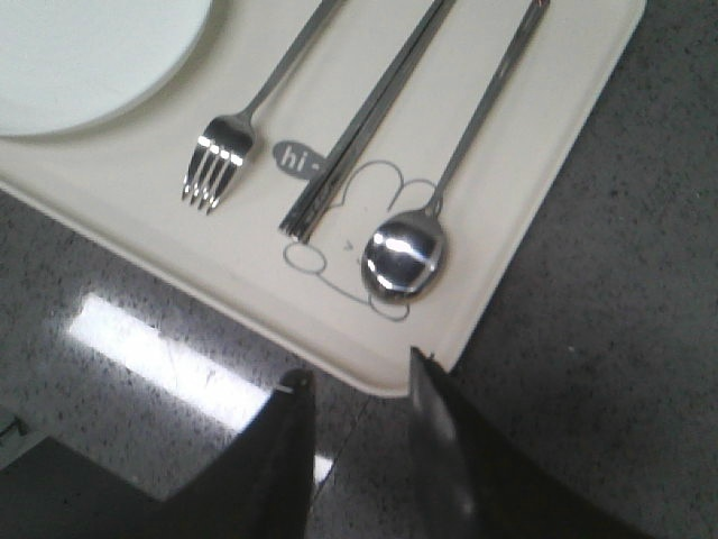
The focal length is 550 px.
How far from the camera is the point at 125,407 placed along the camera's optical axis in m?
0.258

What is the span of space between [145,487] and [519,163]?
23.5cm

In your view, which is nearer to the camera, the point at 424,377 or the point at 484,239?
the point at 424,377

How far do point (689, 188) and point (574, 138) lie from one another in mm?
65

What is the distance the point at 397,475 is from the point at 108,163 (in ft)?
0.674

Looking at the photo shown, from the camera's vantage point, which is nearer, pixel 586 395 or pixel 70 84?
pixel 586 395

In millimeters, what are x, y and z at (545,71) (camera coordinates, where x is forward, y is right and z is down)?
(288, 98, -96)

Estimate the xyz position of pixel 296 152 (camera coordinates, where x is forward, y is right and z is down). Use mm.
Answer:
(279, -30, -53)

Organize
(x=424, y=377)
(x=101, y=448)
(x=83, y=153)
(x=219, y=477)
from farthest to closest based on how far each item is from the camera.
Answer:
(x=83, y=153) → (x=101, y=448) → (x=424, y=377) → (x=219, y=477)

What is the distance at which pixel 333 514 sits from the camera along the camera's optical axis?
24.9cm

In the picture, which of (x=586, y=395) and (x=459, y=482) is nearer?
(x=459, y=482)

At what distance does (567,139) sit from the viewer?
270mm

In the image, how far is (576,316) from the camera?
0.872ft

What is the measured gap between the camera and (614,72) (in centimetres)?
29.0

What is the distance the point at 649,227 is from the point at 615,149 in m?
0.042

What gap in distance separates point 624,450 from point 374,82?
21.4 cm

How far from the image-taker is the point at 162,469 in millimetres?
253

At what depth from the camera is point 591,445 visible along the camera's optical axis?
0.835ft

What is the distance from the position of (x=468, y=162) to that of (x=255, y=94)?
11.4 cm

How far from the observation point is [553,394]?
0.849 feet

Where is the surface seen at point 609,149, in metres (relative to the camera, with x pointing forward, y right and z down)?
(0.282, 0.129, -0.054)

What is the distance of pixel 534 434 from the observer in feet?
0.838

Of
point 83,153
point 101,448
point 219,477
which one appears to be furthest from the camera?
point 83,153
